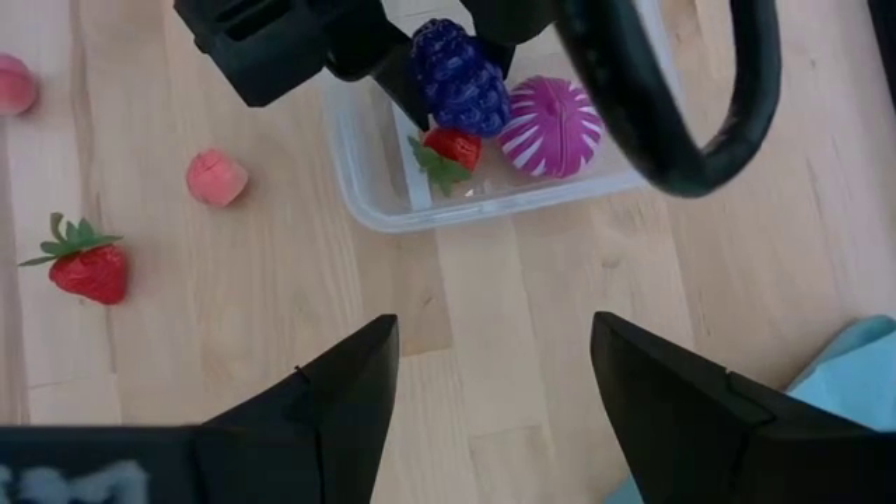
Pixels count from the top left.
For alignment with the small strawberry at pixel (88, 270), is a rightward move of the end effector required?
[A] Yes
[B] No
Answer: [B] No
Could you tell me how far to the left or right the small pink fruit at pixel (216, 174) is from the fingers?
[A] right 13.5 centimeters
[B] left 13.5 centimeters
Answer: [B] left 13.5 centimeters
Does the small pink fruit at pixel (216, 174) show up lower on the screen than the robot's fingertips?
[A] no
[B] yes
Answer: [A] no
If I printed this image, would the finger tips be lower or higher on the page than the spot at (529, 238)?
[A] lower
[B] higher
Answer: [A] lower
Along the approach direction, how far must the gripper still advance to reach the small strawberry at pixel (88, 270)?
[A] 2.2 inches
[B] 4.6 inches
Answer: [B] 4.6 inches
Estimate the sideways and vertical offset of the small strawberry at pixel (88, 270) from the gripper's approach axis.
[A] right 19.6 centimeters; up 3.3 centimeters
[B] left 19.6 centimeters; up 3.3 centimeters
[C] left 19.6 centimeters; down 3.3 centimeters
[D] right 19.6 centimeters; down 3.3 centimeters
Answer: [C] left 19.6 centimeters; down 3.3 centimeters
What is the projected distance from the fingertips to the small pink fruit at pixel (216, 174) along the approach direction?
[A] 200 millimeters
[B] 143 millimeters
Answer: [B] 143 millimeters
